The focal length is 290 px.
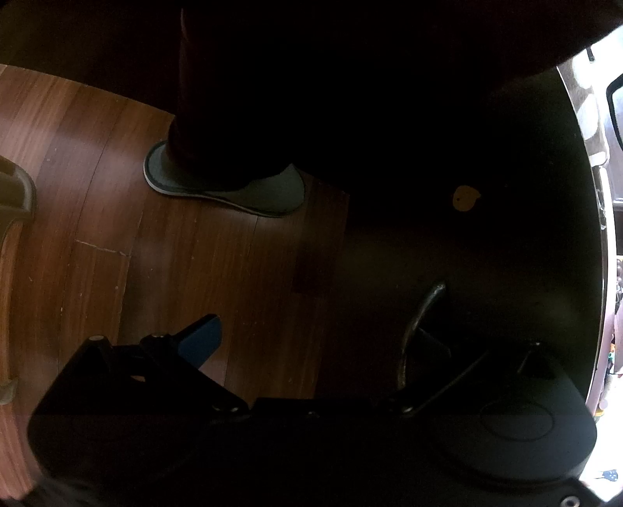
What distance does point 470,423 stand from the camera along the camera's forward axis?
4.9cm

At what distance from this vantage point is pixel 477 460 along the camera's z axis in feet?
0.129

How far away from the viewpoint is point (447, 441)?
46 mm

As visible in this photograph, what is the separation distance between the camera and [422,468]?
4.0cm

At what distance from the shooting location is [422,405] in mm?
63
